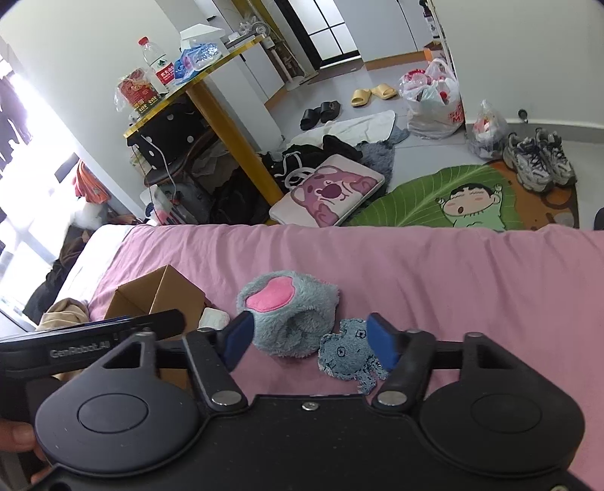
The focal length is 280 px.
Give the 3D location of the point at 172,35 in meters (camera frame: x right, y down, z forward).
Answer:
(-0.702, -1.082, 0.982)

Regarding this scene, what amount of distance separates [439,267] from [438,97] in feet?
3.073

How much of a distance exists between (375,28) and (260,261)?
2165 millimetres

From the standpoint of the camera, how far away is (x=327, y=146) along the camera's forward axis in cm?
120.5

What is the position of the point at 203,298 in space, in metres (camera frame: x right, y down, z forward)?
(-0.148, 0.069, 0.364)

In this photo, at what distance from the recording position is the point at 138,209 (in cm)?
140.6

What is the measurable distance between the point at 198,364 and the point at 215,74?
155.1 cm

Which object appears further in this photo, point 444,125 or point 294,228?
point 444,125

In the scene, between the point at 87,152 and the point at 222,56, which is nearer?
the point at 222,56

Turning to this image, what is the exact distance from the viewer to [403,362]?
0.236ft

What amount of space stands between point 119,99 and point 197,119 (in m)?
0.591

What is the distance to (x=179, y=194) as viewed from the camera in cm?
127.2

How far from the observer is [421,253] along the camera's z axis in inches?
10.48

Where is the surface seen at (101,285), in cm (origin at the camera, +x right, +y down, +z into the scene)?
(-60.2, 10.6, 63.9)

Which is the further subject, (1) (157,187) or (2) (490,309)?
(1) (157,187)

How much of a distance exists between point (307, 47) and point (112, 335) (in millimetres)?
3082

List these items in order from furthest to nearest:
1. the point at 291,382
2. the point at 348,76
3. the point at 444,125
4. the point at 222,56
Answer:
the point at 348,76
the point at 444,125
the point at 222,56
the point at 291,382

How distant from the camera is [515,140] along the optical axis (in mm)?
722

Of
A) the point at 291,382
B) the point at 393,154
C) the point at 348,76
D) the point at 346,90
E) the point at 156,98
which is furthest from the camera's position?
the point at 348,76

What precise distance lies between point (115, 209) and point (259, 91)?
1593 millimetres

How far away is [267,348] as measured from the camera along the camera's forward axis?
0.791 feet

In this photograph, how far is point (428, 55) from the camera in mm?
1164

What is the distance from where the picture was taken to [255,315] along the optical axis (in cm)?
23.8
